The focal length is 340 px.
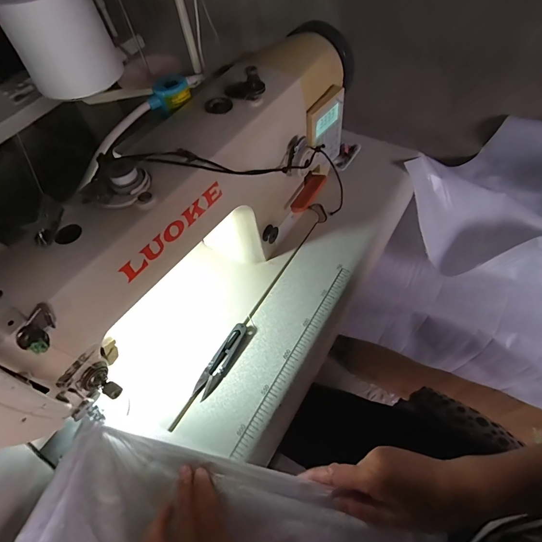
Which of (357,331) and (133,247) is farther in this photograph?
(357,331)

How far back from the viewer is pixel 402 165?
0.602m

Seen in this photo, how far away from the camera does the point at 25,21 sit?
565 millimetres

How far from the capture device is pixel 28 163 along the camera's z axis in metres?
1.886

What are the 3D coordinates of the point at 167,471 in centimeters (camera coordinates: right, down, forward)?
(-11.0, 21.3, 37.1)

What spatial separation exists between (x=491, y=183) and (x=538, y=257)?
366mm

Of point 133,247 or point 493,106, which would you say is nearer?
point 133,247

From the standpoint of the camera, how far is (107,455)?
0.386 meters

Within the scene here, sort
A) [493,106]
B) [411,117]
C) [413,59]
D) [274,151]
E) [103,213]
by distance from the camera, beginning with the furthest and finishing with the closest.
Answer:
[411,117], [413,59], [493,106], [274,151], [103,213]

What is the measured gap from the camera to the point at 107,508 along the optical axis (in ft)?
1.169

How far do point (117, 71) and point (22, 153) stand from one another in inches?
62.36

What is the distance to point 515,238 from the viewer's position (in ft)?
2.415

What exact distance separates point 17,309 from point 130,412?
8.56 inches

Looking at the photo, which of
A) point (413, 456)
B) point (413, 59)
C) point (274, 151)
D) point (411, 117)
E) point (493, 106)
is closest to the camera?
point (413, 456)

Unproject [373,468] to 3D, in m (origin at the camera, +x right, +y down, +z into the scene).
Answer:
(0.095, 0.183, 0.318)

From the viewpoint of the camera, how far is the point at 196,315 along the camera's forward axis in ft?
1.631

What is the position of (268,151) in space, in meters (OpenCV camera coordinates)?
(-0.003, -0.140, 0.398)

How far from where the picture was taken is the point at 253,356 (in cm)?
43.9

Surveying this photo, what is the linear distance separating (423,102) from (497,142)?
25.8 cm

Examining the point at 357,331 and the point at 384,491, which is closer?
the point at 384,491

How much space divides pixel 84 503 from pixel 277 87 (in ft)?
1.603

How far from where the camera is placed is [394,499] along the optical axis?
306 millimetres

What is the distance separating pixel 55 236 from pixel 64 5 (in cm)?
52.0
